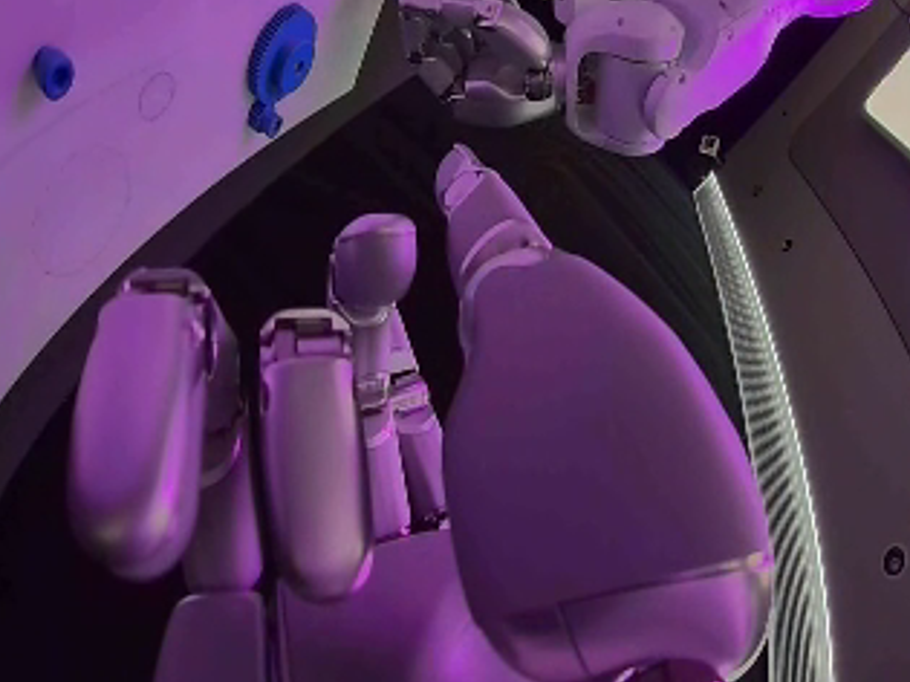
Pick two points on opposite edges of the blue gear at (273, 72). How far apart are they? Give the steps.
Real size ≈ 7.7 cm
Edges: (248, 123), (305, 9)
Apparent size = √((305 - 248)² + (123 - 9)²) = 127 px
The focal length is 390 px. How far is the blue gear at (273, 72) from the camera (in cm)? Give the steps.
Distance = focal length × real size / apparent size = 390 × 7.7 / 127 = 23.6 cm
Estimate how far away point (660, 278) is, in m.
1.58
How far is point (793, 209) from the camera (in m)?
1.69
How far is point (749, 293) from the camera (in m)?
1.76
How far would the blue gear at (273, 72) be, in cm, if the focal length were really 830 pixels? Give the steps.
Distance = focal length × real size / apparent size = 830 × 7.7 / 127 = 50.3 cm
